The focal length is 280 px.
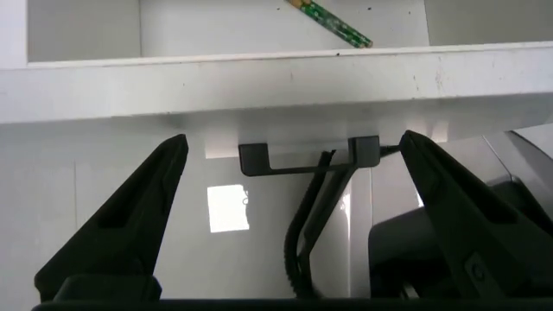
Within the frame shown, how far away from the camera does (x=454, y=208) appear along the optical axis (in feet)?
0.296

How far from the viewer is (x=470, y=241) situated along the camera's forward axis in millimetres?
84

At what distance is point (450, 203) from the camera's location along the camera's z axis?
3.61 inches

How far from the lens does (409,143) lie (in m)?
0.119

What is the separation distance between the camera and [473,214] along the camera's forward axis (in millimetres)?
82

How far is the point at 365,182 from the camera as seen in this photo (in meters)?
0.319

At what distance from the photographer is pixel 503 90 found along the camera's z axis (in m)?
0.110

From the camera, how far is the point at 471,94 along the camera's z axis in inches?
4.29
